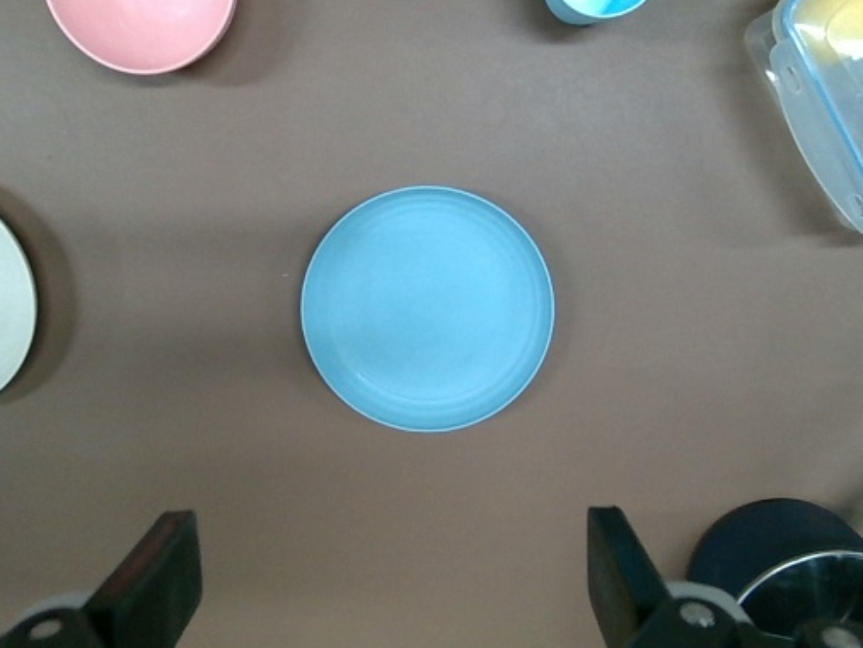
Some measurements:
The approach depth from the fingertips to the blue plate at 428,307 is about 38 cm.
